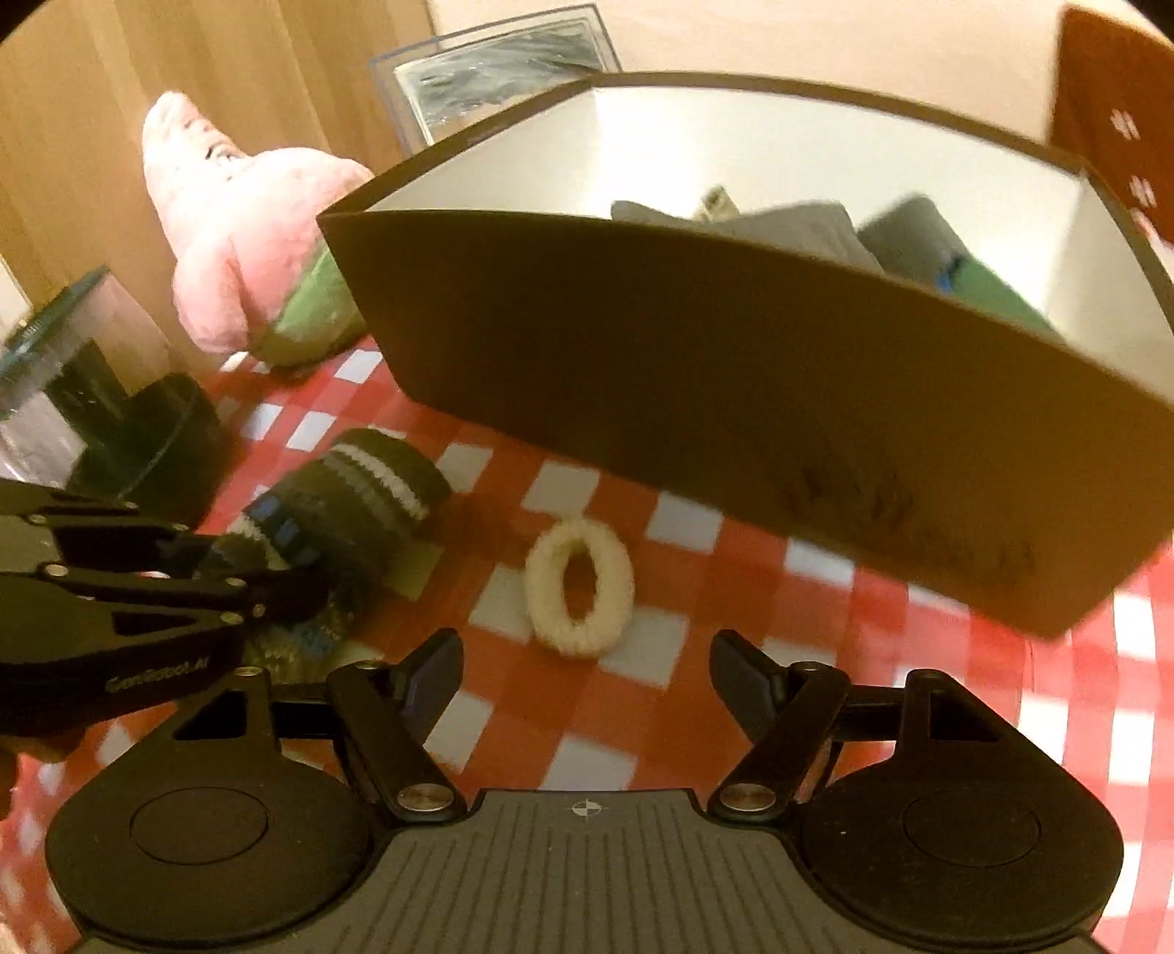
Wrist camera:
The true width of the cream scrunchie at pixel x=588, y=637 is 3.8 centimetres.
